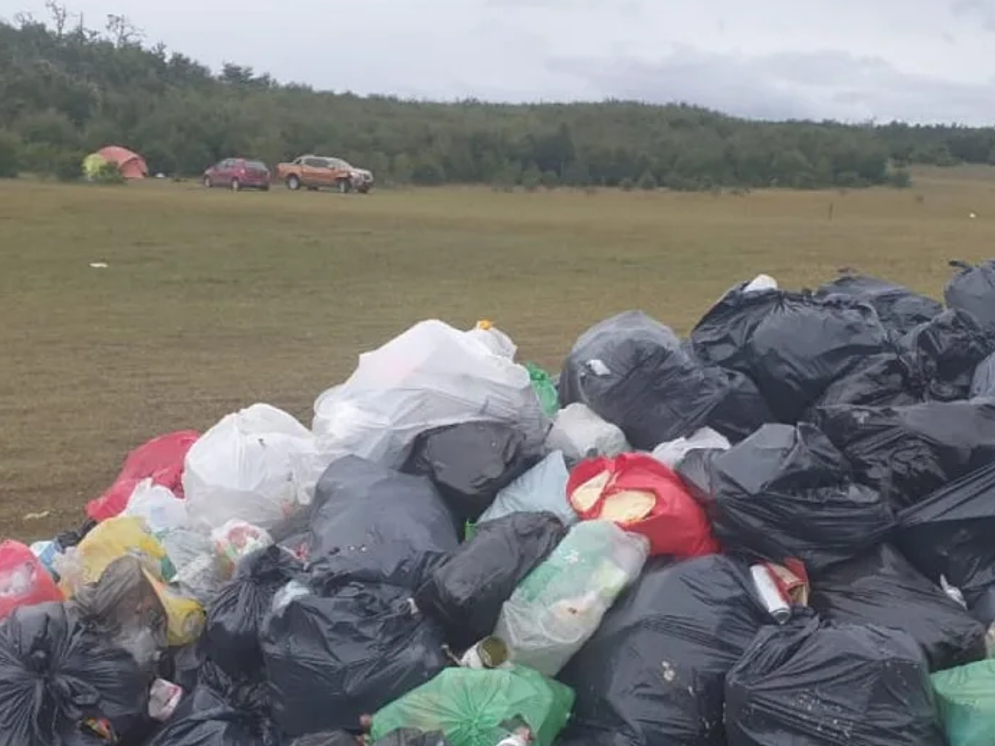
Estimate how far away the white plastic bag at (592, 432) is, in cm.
462.1
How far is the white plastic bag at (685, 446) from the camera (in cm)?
429.7
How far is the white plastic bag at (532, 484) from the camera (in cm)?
422.1
